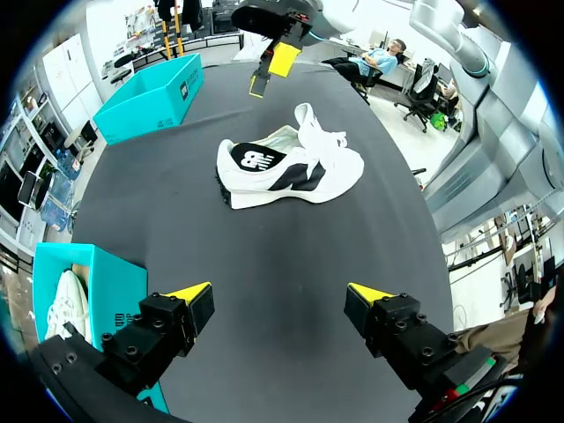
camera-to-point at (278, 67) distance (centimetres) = 15.5
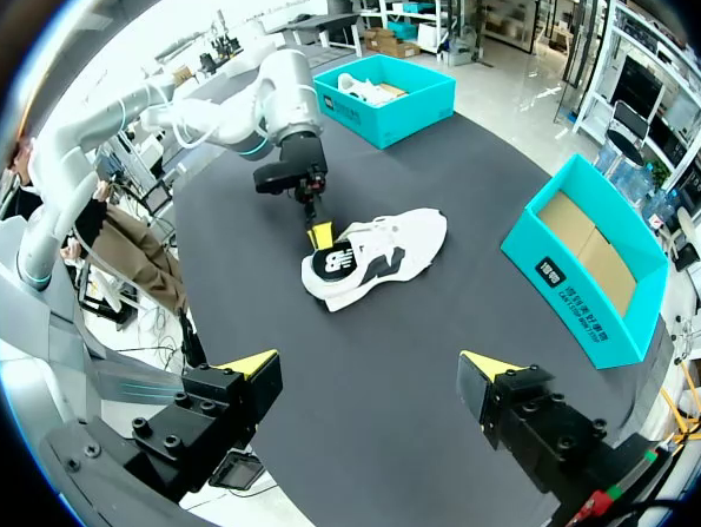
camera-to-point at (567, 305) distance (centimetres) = 32.2
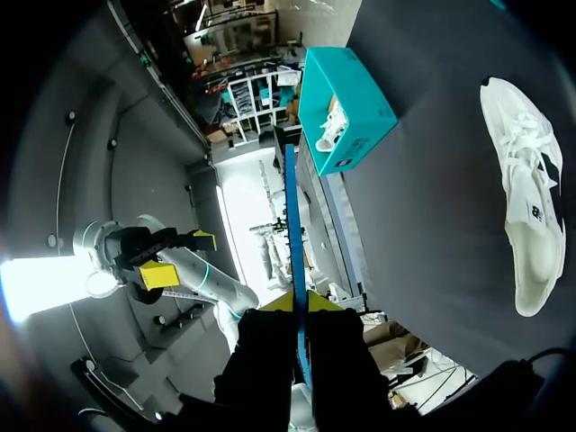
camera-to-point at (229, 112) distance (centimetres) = 313.7
